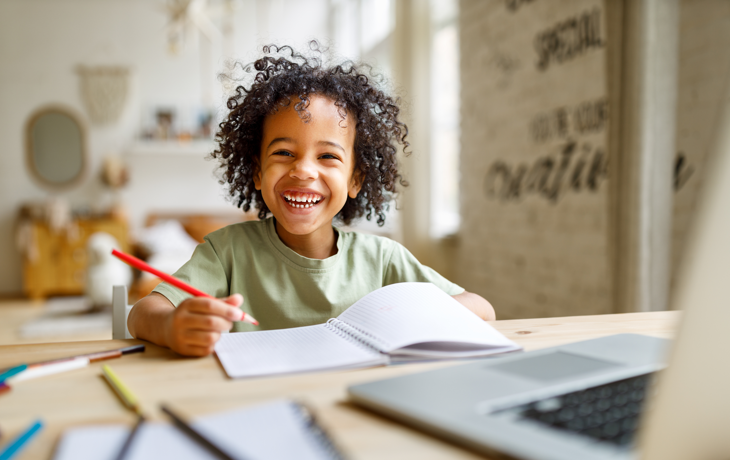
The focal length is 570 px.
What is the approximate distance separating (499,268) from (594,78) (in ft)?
3.86

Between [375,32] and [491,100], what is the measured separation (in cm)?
215

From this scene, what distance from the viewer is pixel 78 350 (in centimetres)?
65

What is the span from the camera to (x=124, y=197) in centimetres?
533

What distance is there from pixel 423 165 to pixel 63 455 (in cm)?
349

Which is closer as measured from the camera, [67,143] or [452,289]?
[452,289]

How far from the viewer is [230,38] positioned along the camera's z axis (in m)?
5.43

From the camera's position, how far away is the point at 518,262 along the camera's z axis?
282 cm

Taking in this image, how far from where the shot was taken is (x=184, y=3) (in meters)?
3.24

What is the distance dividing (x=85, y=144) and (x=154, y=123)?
0.64 metres

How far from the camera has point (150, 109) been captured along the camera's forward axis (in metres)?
5.33

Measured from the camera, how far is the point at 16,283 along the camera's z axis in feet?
16.7

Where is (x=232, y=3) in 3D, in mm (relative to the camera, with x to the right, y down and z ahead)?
(-787, -1343, 3379)

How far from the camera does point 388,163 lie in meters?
1.17

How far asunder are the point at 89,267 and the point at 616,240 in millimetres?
3279

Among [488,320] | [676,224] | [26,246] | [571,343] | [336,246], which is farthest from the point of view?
[26,246]

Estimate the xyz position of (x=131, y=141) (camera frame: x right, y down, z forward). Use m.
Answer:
(-2.20, -0.84, 5.37)

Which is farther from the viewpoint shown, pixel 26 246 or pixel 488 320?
pixel 26 246

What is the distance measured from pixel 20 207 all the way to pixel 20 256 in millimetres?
438

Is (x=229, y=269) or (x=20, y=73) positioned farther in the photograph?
(x=20, y=73)

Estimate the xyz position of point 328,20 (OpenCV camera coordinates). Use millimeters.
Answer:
(-375, -2146, 5828)

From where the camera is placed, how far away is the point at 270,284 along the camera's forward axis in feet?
3.13

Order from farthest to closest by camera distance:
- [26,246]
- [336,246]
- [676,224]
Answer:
[26,246] → [676,224] → [336,246]
